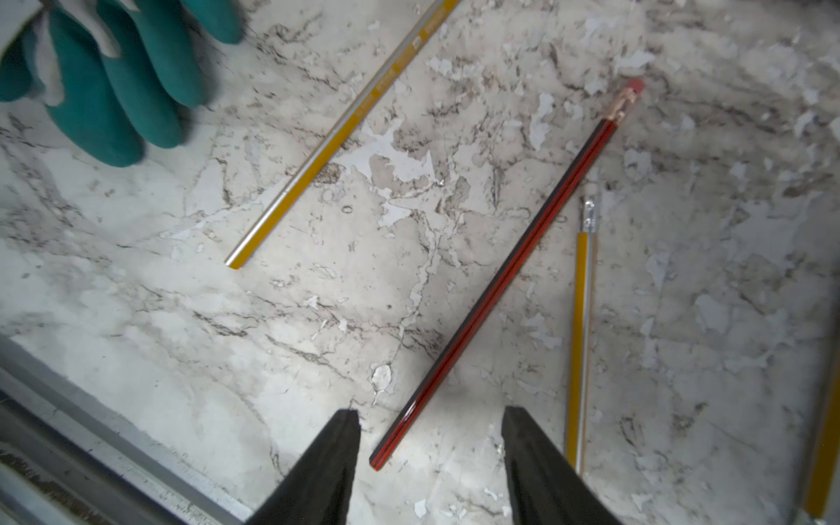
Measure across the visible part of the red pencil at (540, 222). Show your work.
Actual size ≈ 19.8 cm
Opposite edges: (373, 467), (639, 79)
Size in the image = √((639 - 373)² + (467 - 79)²) = 470 px
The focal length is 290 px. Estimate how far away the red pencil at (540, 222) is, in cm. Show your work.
Depth = focal length × actual size / size in the image = 290 × 19.8 / 470 = 12.2 cm
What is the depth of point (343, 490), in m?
0.08
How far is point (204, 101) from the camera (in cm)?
14.7
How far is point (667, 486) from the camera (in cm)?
12.3
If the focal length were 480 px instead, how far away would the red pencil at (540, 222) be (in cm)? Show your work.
Depth = focal length × actual size / size in the image = 480 × 19.8 / 470 = 20.2 cm
